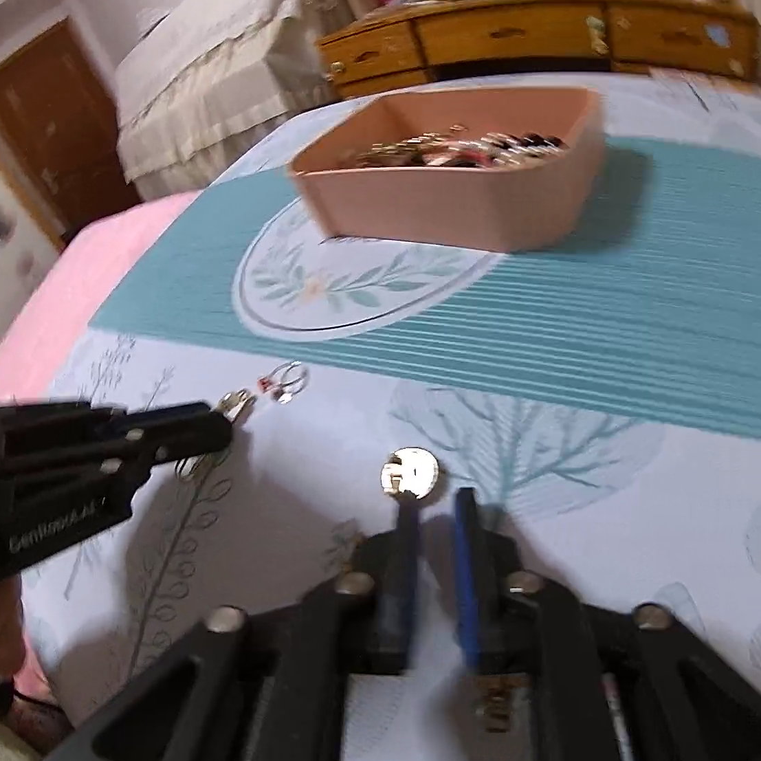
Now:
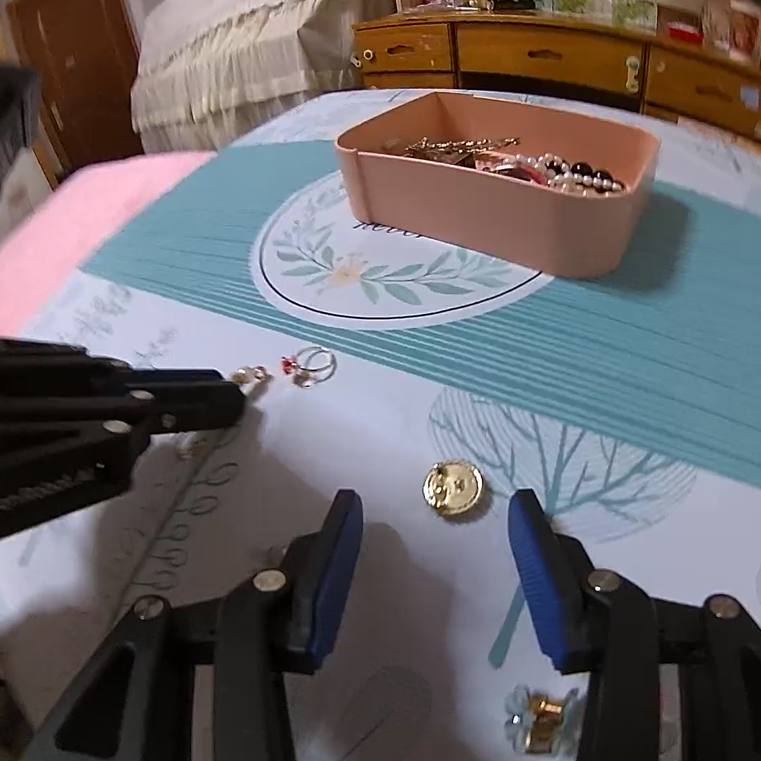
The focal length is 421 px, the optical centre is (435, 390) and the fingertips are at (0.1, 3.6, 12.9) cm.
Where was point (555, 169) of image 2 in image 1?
[501, 146]
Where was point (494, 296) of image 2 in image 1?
[448, 284]
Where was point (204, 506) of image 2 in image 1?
[206, 521]
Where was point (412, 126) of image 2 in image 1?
[365, 134]
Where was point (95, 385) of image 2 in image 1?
[96, 431]
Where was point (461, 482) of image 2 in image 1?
[417, 468]
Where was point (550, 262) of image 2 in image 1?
[501, 240]
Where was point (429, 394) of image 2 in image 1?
[389, 389]
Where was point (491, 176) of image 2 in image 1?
[432, 170]
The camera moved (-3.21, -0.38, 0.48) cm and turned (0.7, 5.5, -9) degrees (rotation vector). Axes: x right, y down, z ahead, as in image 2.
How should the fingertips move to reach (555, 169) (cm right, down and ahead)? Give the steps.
In image 1: (501, 146)
Lens distortion: large, but it mostly cancels out here
Without the rotation = (501, 146) rotated by (-0.7, -5.5, 9) degrees = (496, 166)
Parallax in x = 496 - 555 = -59 px
Pixels from centre = 496 - 435 = 61 px
Depth = (focal length * move right - pixels from centre * move ahead) / parallax = (421 * (-3.21) - 61 * 0.48) / (-59) = (-1351.41 - 29.28) / (-59) = -1380.69 / (-59) = 23.4 cm
Right of the camera ≈ 7.7 cm
Down from the camera ≈ -14.1 cm
From the fingertips = (right, down, depth) - fingertips = (7.7, -14.1, 23.4) - (0.1, 3.6, 12.9) = (7.6, -17.7, 10.5) cm
Would the fingertips close on that exact spot? no
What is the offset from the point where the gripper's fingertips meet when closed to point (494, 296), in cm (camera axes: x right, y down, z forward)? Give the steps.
In image 1: (448, 284)
Lens distortion: small
Without the rotation = (448, 284) rotated by (-0.7, -5.5, 9) degrees = (424, 290)
Parallax in x = 424 - 494 = -70 px
Pixels from centre = 424 - 435 = -11 px
Depth = (focal length * move right - pixels from centre * move ahead) / parallax = (421 * (-3.21) - (-11) * 0.48) / (-70) = (-1351.41 - (-5.28)) / (-70) = -1346.13 / (-70) = 19.2 cm
Right of the camera ≈ 2.8 cm
Down from the camera ≈ -4.4 cm
From the fingertips = (right, down, depth) - fingertips = (2.8, -4.4, 19.2) - (0.1, 3.6, 12.9) = (2.7, -8.0, 6.3) cm
Would the fingertips close on that exact spot? no
